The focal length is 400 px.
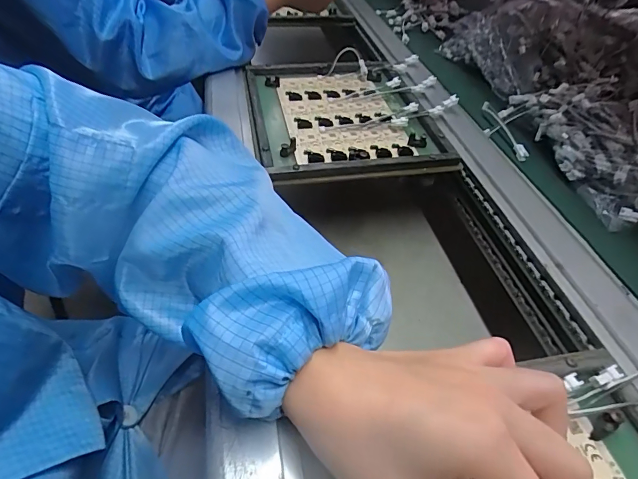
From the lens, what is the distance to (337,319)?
19.5 centimetres

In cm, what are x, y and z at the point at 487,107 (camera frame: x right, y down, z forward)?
(20.3, -15.9, 48.2)

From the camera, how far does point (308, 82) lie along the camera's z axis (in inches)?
21.00

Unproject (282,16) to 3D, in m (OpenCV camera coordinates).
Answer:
(-0.064, -0.385, 0.694)

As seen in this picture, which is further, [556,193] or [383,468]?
[556,193]

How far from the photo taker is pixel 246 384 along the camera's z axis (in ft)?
0.591

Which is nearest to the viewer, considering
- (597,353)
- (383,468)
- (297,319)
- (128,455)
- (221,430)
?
(383,468)

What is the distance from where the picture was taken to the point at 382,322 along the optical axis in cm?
23.1

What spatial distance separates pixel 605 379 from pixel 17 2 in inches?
24.36

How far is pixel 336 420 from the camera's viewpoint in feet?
0.589

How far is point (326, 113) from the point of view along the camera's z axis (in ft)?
1.566

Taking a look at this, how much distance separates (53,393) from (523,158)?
1.544 feet

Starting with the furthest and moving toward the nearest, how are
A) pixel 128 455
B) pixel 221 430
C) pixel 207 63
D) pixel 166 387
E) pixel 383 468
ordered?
pixel 207 63
pixel 166 387
pixel 128 455
pixel 221 430
pixel 383 468

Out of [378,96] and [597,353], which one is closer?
[597,353]

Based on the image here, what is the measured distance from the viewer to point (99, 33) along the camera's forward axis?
0.441 m

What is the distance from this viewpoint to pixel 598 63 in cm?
47.6

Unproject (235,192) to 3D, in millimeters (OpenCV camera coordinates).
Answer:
(-53, -30, 253)

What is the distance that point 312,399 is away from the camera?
0.610 feet

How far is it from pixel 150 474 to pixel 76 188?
0.950 feet

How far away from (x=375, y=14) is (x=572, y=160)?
505 mm

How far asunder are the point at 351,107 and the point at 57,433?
1.387 ft

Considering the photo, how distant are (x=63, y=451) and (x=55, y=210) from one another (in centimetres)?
15.2

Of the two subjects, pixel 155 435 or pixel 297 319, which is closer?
pixel 297 319
